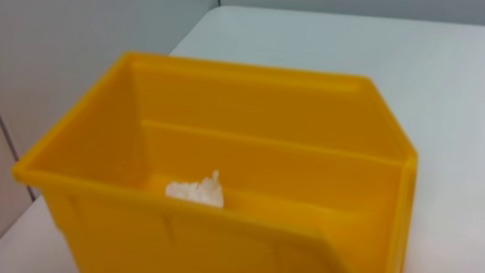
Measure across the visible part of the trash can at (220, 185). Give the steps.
Real size ≈ 24.6 cm
Edges: (16, 165), (411, 205)
Size in pixels = √((411 − 16)² + (205 − 165)²) = 397 px
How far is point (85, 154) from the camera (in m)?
0.375
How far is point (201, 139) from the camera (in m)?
0.431
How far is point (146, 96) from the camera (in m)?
0.427
